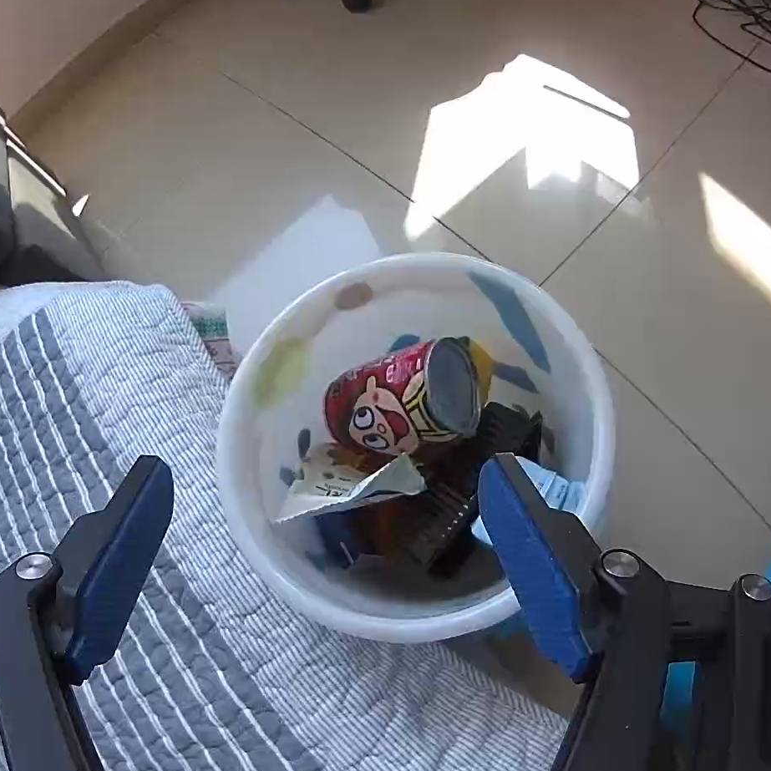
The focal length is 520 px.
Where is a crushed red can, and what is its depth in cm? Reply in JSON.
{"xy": [414, 395], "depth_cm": 25.1}
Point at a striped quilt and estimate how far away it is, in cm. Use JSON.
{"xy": [233, 712], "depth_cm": 22.2}
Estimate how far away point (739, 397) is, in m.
0.415
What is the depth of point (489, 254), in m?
0.597
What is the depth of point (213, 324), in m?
0.448
